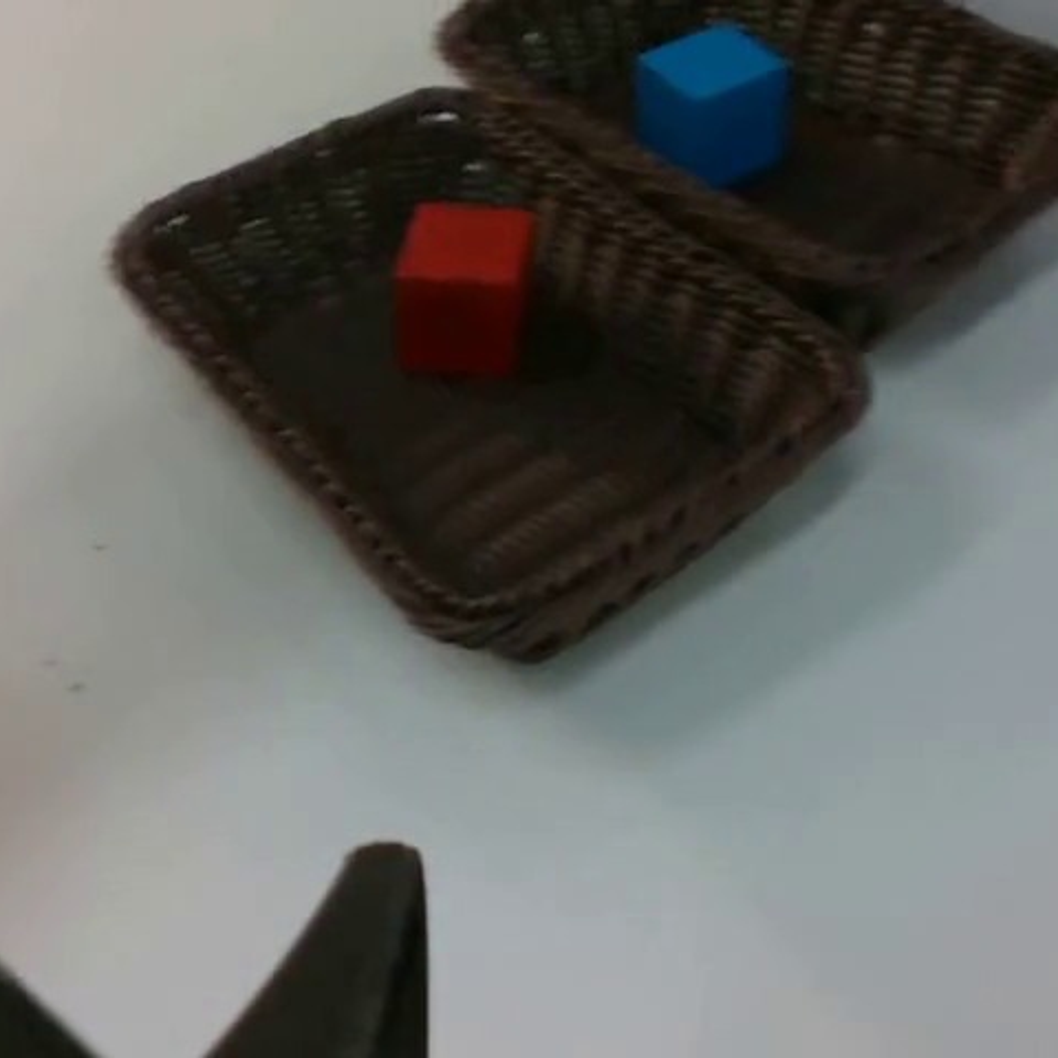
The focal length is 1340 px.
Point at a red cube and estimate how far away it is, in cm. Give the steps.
Pixel: (466, 289)
Endpoints: (451, 375), (470, 202)
Span in the image = √((470 − 451)² + (375 − 202)²) = 174 px
True span ≈ 7.2 cm
Distance from the camera = focal length × true span / span in the image = 1340 × 7.2 / 174 = 55.4 cm
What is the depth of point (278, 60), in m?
0.781
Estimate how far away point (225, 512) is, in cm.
54.9
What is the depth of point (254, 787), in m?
0.461
